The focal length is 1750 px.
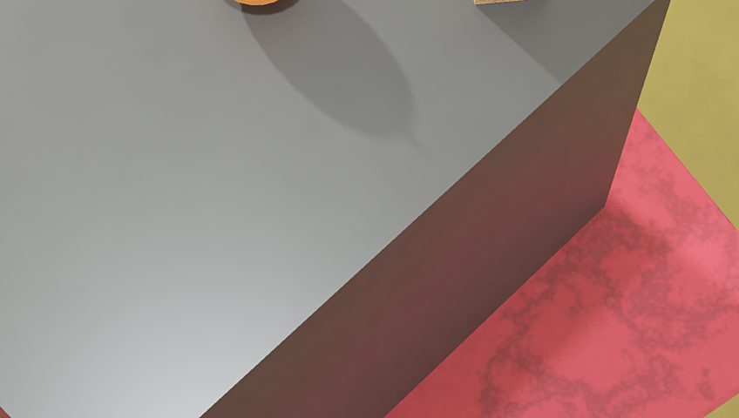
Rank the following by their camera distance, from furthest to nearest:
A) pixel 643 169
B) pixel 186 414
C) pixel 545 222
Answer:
pixel 643 169 > pixel 545 222 > pixel 186 414

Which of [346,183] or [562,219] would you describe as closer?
[346,183]

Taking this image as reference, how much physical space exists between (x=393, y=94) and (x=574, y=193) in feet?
0.965

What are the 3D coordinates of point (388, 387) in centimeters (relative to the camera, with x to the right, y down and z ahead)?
(1.4, 13.7, 134.0)

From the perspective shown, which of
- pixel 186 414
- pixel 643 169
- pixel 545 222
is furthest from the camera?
pixel 643 169

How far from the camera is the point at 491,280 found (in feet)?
4.428

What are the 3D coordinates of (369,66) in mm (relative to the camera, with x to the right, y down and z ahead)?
(0, -91, 1116)

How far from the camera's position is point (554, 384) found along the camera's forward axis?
1.414 metres

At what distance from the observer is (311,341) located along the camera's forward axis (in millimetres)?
1089

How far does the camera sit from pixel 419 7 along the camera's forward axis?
113.4 centimetres

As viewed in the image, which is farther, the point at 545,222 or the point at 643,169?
the point at 643,169

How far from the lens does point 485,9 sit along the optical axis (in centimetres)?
113.4

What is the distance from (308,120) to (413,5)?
107 millimetres

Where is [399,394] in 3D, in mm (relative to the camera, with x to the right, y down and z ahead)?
(24, 146, 1385)

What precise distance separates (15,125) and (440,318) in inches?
14.63

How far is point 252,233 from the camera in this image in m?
1.069

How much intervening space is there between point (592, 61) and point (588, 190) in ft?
0.898

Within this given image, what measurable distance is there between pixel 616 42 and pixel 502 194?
132mm

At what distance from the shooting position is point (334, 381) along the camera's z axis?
1202 mm

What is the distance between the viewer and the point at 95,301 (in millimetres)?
1050

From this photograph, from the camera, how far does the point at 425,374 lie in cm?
140.6

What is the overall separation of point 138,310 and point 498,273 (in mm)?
385
